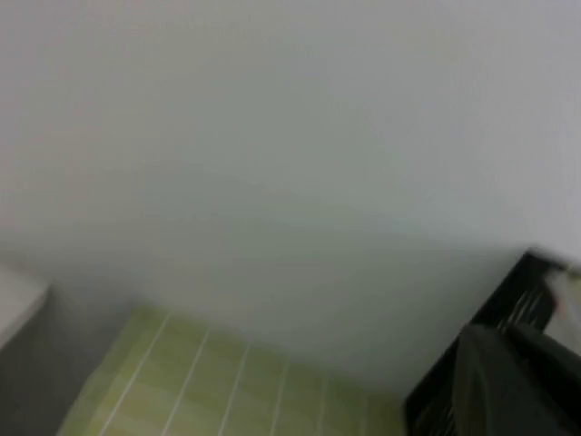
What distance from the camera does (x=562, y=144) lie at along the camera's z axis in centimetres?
52.4

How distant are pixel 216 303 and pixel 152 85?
271mm

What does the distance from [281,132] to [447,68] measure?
167 millimetres

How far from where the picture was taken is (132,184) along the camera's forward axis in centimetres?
61.5

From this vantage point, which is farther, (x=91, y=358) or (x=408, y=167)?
(x=91, y=358)

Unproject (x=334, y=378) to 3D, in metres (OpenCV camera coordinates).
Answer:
(0.055, 0.201, 0.721)

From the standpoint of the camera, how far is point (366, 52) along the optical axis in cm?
50.8

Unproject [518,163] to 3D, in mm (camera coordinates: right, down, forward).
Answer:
(219, -59, 538)

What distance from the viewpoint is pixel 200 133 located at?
0.573 meters

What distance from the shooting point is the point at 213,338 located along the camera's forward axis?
692mm

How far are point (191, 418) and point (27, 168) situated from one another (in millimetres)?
331

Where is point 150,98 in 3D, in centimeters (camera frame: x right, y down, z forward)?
(-14.5, -12.8, 56.4)

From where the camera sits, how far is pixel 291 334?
686 mm

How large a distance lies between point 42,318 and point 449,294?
1.725ft

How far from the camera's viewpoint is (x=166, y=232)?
25.10 inches

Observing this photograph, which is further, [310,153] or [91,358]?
[91,358]

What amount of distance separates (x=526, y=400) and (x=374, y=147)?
48.3cm

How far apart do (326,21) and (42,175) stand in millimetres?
362

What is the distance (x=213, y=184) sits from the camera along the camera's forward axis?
0.598 meters

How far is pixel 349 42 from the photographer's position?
505 millimetres
